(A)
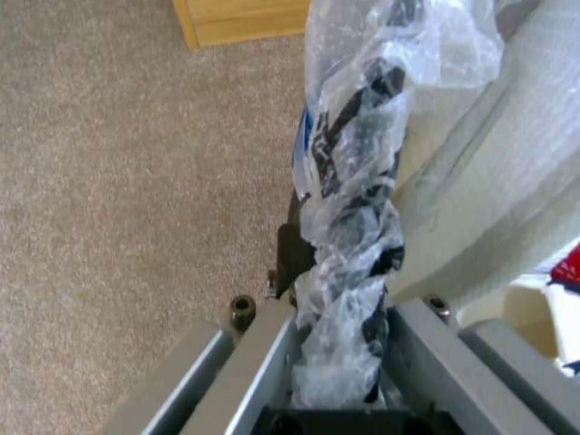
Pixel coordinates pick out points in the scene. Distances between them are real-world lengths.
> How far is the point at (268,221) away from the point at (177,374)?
0.272 m
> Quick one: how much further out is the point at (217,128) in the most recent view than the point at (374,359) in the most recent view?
0.279 m
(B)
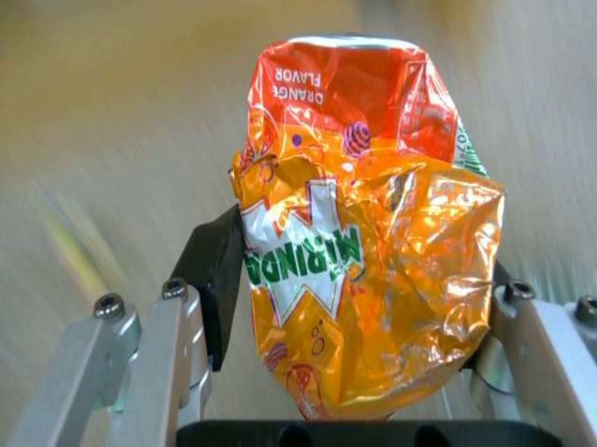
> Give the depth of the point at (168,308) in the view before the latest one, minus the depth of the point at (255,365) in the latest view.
0.083 m
